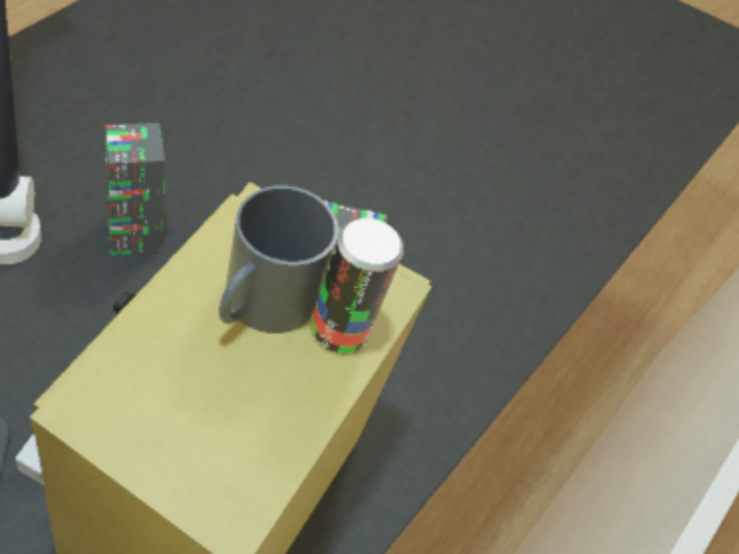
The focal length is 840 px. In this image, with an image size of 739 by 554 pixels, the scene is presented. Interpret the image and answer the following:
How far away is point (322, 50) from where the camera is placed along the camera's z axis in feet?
5.179

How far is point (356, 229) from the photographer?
695 millimetres

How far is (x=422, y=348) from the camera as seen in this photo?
48.25 inches

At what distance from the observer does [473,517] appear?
6.884 ft

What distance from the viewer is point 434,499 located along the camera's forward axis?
6.887 feet

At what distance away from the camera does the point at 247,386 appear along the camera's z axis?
73.8 cm

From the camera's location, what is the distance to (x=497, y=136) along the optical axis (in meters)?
1.528

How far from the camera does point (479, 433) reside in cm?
116.7

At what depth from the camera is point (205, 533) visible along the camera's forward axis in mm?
653

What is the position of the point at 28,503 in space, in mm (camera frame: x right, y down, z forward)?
(-403, 273, 957)
